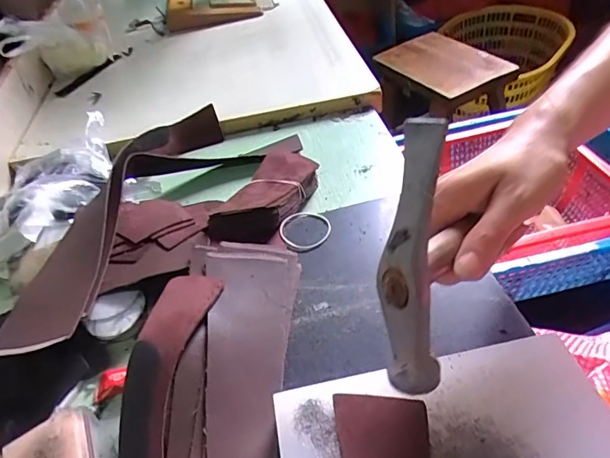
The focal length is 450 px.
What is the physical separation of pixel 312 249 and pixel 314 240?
1.2 cm

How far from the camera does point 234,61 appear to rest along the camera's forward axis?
964 millimetres

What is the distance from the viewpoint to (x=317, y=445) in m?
0.274

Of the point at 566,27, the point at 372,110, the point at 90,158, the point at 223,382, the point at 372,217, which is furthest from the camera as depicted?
the point at 566,27

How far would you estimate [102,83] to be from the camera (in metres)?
0.765

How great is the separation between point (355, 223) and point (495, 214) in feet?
0.673

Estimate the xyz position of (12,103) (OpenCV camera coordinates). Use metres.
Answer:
(-0.408, -0.175, 0.629)

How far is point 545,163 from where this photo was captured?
27.1 cm

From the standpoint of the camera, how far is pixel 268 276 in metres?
0.403

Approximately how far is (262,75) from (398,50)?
503mm

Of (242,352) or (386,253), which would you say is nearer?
(386,253)

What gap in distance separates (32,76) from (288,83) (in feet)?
2.276

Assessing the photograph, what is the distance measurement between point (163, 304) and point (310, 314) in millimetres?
124

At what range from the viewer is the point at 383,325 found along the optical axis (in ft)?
1.191

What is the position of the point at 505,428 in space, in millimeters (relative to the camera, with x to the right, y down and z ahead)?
(119, 119, 269)

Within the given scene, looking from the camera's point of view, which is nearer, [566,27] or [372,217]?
[372,217]

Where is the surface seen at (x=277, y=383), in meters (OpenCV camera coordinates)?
(-0.021, 0.114, 0.335)

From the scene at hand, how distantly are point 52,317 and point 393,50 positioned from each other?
4.160 feet

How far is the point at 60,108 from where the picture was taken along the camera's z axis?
0.722 meters

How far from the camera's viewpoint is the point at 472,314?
1.148 feet

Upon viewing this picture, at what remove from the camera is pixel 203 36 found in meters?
0.921

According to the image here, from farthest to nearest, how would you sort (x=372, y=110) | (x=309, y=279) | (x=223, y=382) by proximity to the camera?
1. (x=372, y=110)
2. (x=309, y=279)
3. (x=223, y=382)

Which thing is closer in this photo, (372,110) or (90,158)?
(90,158)
